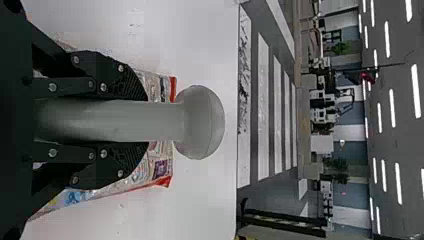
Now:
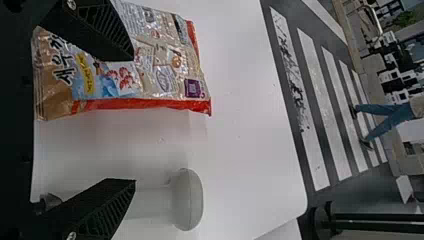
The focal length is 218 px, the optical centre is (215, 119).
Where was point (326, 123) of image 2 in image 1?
[260, 128]
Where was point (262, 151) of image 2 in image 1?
[210, 195]
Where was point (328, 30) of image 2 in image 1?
[283, 41]
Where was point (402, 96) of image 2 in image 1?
[321, 114]
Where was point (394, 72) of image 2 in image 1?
[321, 92]
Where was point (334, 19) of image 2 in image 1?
[290, 32]
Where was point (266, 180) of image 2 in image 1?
[208, 223]
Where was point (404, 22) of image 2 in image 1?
[339, 51]
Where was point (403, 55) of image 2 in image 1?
[330, 80]
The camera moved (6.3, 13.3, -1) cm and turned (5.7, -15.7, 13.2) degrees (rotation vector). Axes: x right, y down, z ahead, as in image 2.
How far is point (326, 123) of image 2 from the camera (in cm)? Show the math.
In image 1: (260, 128)
Lens distortion: small
Without the rotation = (260, 128) rotated by (-5.7, 15.7, -13.2) degrees = (332, 133)
Disparity in y = 133 - 123 = 10 px
Pixels from centre = 133 - 119 = 14 px
Depth = (focal length × move down - pixels from centre × move ahead) / disparity = (218 × 13.3 - 14 × (-1)) / 10 = (2899.4 - (-14)) / 10 = 2913.4 / 10 = 291.3 cm
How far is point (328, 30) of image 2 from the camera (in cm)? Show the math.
In image 1: (283, 41)
Lens distortion: small
Without the rotation = (283, 41) rotated by (-5.7, 15.7, -13.2) degrees = (332, 35)
Disparity in y = 35 - 30 = 5 px, too small to triangulate
Depth ≈ 467.1 cm
